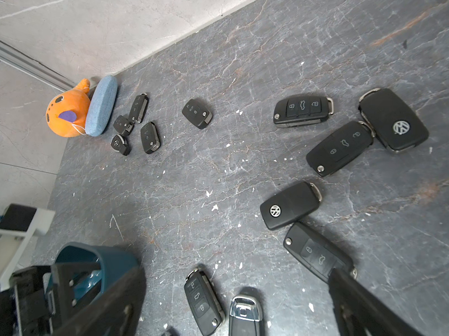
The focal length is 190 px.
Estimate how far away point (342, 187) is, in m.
0.204
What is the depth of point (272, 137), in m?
0.256
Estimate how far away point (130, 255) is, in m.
0.321
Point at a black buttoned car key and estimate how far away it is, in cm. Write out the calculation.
Pixel: (304, 110)
Edges: (301, 96), (305, 124)
Size in the image = sqrt((305 - 301)^2 + (124 - 96)^2) = 28 px
Real size: about 3.3 cm
Depth = focal length * real size / size in the image = 190 * 3.3 / 28 = 22.4 cm
